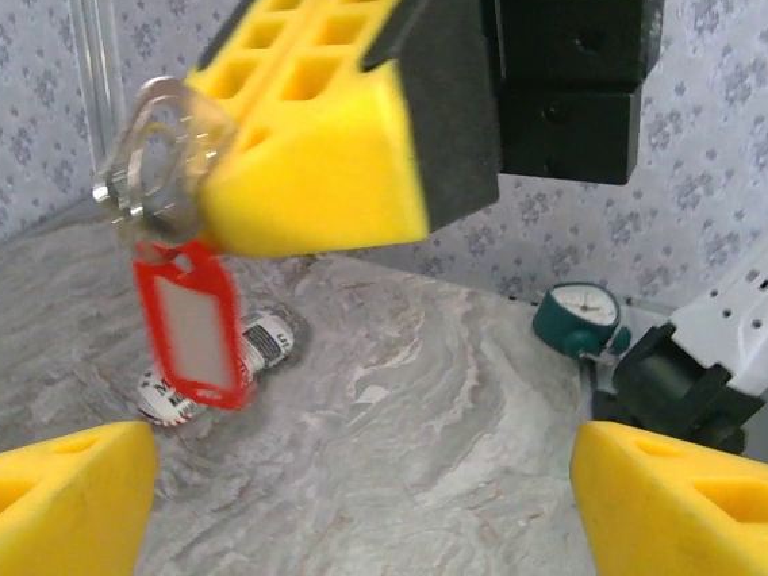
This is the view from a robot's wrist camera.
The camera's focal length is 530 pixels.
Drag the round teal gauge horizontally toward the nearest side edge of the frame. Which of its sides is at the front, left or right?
right
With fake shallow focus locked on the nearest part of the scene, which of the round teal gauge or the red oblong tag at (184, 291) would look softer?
the round teal gauge
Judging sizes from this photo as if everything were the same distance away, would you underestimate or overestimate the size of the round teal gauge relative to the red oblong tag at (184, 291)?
underestimate
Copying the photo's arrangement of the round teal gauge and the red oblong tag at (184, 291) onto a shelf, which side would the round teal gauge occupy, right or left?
right
